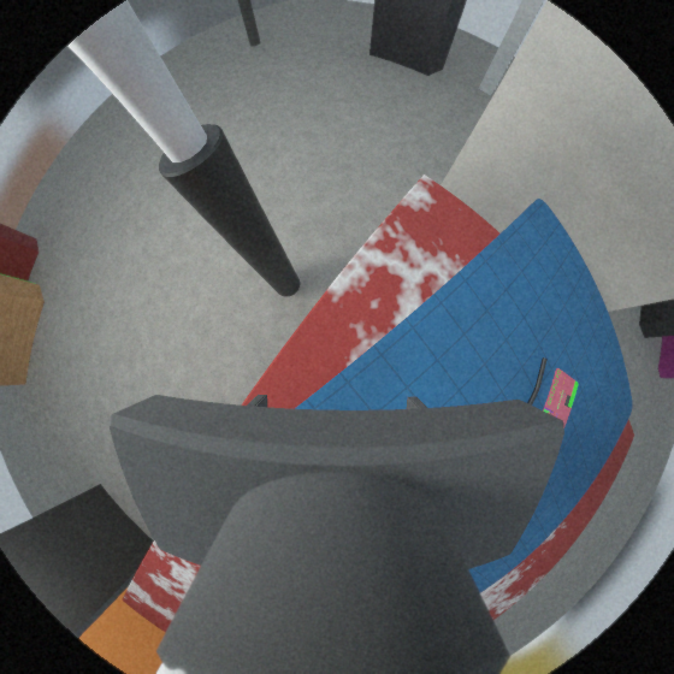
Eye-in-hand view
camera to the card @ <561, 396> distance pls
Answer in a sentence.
Along the camera's viewing axis, the card @ <561, 396> is 19.0 centimeters out.
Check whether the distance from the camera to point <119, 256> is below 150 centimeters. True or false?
True
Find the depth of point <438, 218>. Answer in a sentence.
From the viewpoint of this photo, point <438, 218> is 20.5 centimeters away.
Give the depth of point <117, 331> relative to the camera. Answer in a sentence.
From where the picture was taken, point <117, 331> is about 82.3 centimeters away.
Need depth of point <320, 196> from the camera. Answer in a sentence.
The range from the camera to point <320, 196> is 85.2 centimeters.
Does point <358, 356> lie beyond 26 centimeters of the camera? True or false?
False
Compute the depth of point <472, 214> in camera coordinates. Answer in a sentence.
In camera coordinates, point <472, 214> has a depth of 20.5 centimeters.
